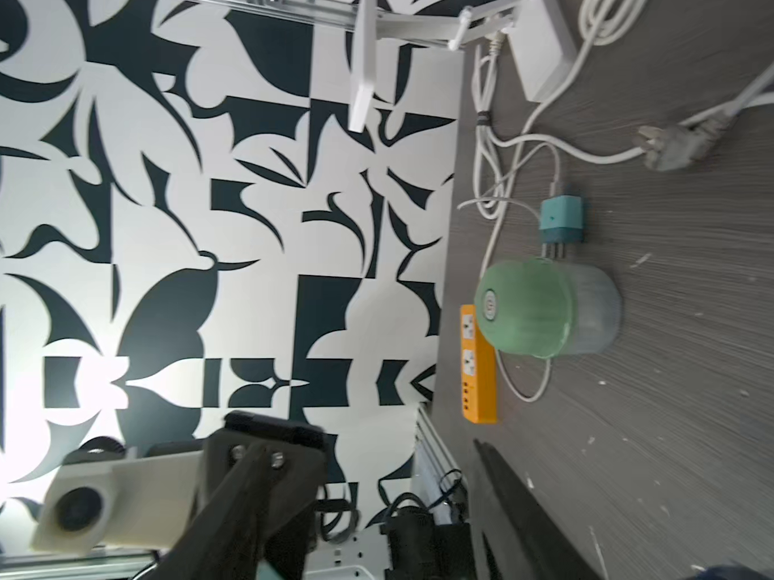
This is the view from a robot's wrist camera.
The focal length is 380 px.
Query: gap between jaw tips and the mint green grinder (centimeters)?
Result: Around 27.5 cm to the mint green grinder.
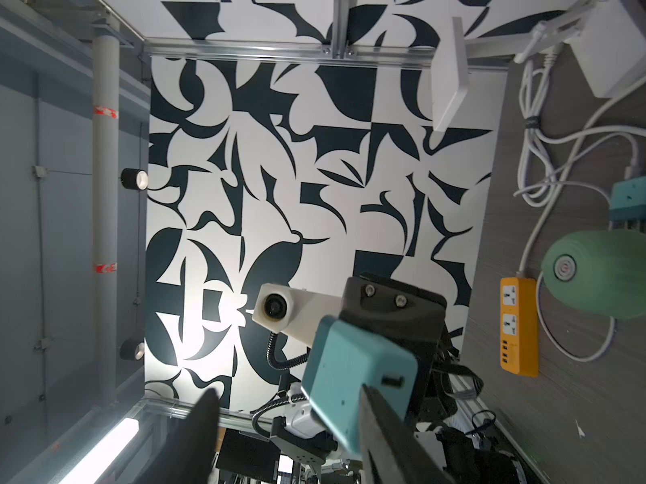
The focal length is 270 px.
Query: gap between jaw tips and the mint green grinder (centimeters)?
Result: Around 35.0 cm to the mint green grinder.
